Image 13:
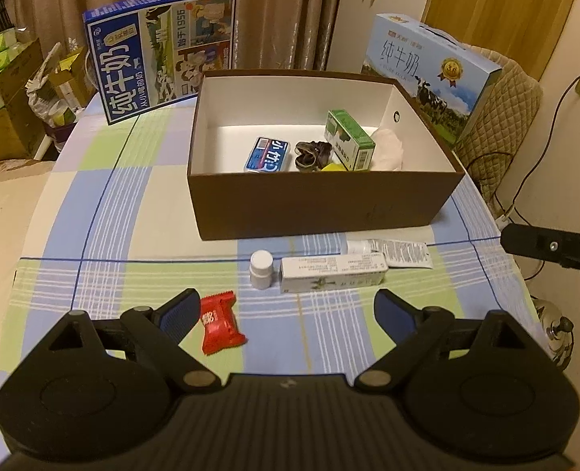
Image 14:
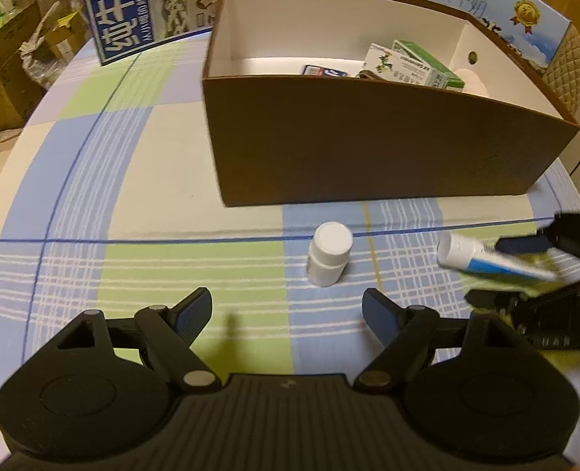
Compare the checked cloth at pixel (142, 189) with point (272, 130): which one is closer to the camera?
That would be point (272, 130).
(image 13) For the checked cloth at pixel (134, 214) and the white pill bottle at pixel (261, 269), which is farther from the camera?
The checked cloth is farther.
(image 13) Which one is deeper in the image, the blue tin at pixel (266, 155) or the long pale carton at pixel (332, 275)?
The blue tin is the more distant one.
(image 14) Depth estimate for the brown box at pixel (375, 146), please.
The depth is 191 millimetres.
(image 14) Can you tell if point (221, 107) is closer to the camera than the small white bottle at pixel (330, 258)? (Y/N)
Y.
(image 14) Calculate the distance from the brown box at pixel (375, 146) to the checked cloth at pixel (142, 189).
roughly 197 millimetres
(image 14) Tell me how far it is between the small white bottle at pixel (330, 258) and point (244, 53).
314 millimetres
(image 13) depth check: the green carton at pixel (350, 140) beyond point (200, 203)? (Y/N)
Y.
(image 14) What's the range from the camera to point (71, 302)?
188 millimetres.
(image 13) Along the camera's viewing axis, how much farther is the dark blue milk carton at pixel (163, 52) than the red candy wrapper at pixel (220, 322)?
The dark blue milk carton at pixel (163, 52) is farther by 133 millimetres.
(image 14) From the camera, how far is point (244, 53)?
Around 344 millimetres.
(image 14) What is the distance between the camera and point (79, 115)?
Estimated at 284 millimetres.
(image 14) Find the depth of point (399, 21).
Roughly 309 millimetres.
